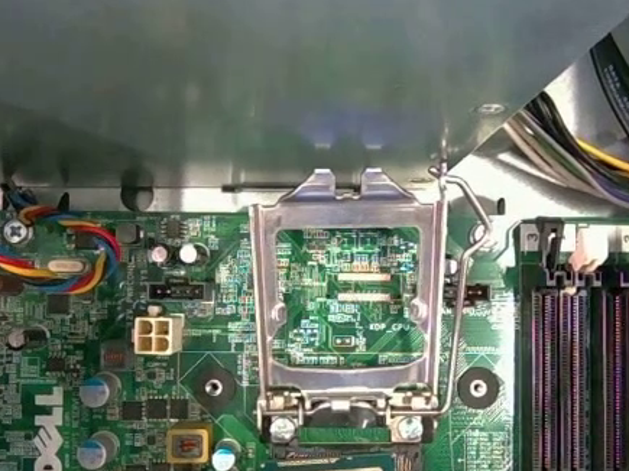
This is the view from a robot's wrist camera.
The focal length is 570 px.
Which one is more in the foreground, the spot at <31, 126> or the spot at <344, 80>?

The spot at <344, 80>

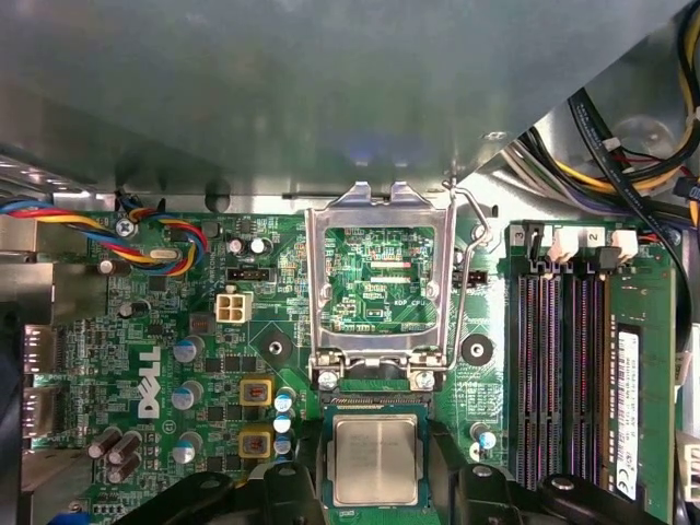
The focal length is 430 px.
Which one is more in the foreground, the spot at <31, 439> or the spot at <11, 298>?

The spot at <11, 298>

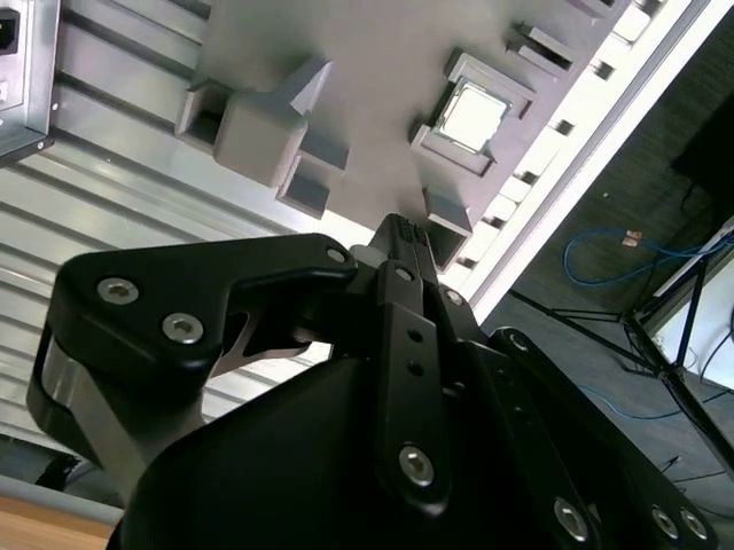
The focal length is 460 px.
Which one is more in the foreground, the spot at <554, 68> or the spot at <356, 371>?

The spot at <356, 371>

